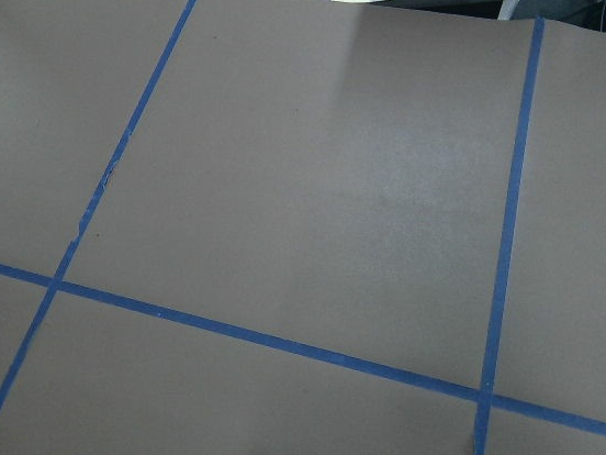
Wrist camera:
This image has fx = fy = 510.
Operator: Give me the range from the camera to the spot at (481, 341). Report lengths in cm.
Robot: Around 42.8 centimetres.
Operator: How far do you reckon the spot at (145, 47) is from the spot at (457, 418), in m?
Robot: Just about 0.515 metres.
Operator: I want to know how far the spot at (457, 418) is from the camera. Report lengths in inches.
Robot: Close to 16.0 inches.
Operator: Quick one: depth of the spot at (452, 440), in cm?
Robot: Around 39.9 centimetres.
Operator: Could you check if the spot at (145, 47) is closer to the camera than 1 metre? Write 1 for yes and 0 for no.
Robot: 1
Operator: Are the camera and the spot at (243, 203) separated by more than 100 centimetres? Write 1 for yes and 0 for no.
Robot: 0
